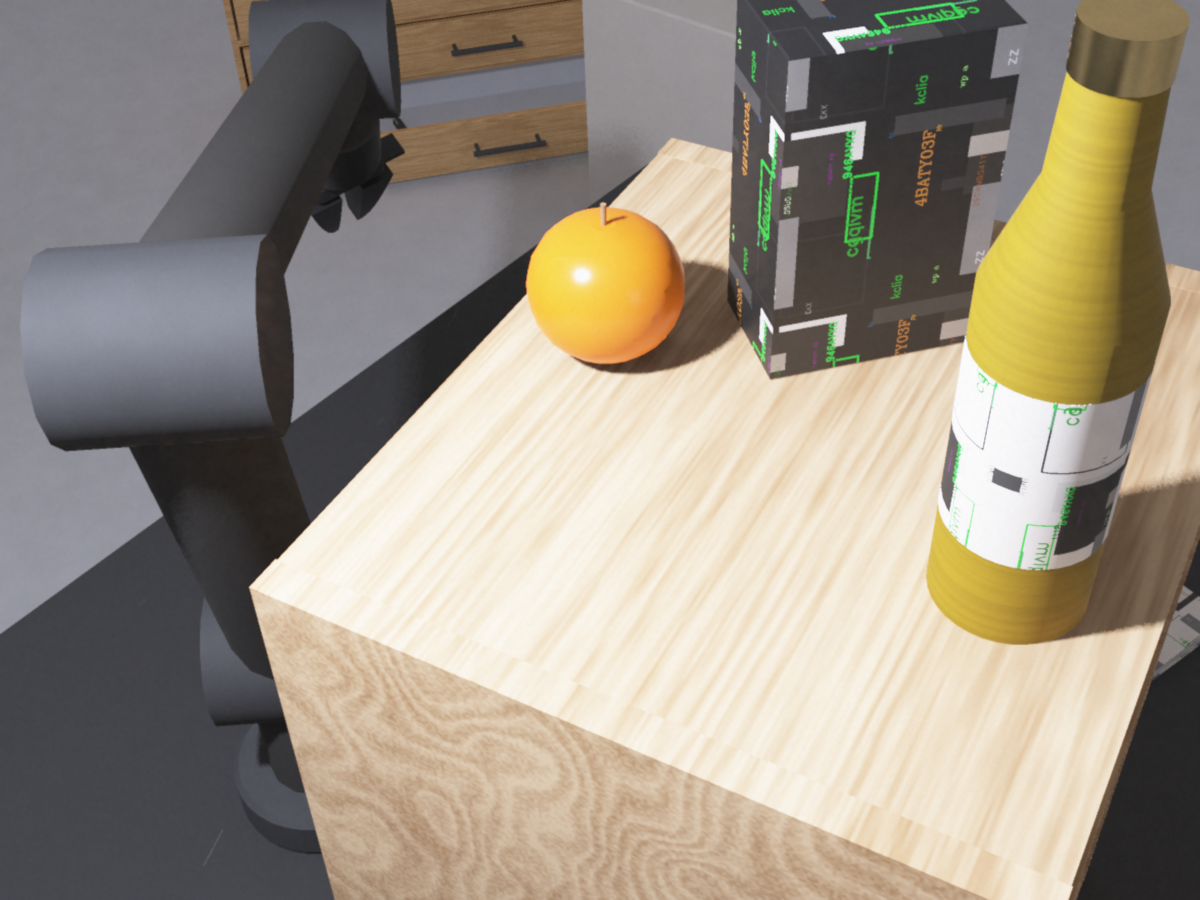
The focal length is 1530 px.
- What depth would a depth sensor at the camera report for the box at <865, 172>?
1) 606 millimetres
2) 1845 millimetres
3) 348 millimetres
4) 1058 millimetres
- 1) 606 millimetres
- Which has the larger depth value, the spot at <1006, 805> or the spot at <285, 785>?
1) the spot at <1006, 805>
2) the spot at <285, 785>
- 2) the spot at <285, 785>
- Pick the farther one: the bottle at <1061, 344> or the spot at <281, 762>.
1) the spot at <281, 762>
2) the bottle at <1061, 344>
- 1) the spot at <281, 762>
- Does the spot at <185, 658> sit beyond the 550 millimetres mark from the camera?
1) Yes
2) No
- 1) Yes
